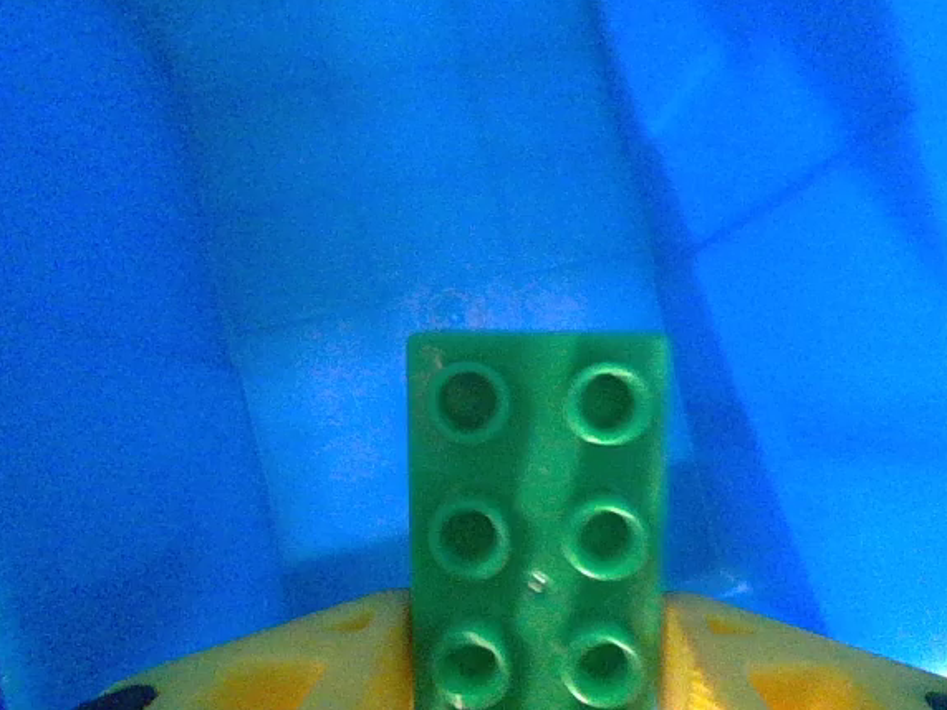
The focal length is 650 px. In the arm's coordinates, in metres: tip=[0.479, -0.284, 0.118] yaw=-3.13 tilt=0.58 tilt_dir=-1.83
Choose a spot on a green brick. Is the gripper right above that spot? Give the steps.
Green brick: pixel (537, 429)
Where the gripper would land: (536, 624)
Gap right in the image ≈ -0.004 m
Gap up in the image ≈ 0.028 m
Image right, in the arm's axes = (cos(yaw), sin(yaw)) = (cos(-3.13), sin(-3.13)) = (-1.000, -0.012)
Image up, in the arm's axes = (-sin(yaw), cos(yaw)) = (0.012, -1.000)
Move = gap right * image right + gap up * image up = -0.004 * (-1.000, -0.012) + 0.028 * (0.012, -1.000) = (0.004, -0.028) m
New position = tip + move = (0.479, -0.284) + (0.004, -0.028) = (0.483, -0.312) m
Distance to move = sqrt(0.004^2 + (-0.028)^2) = 0.028 m
Lined up (within 0.02 m)? 0.028 >= 0.02, so no
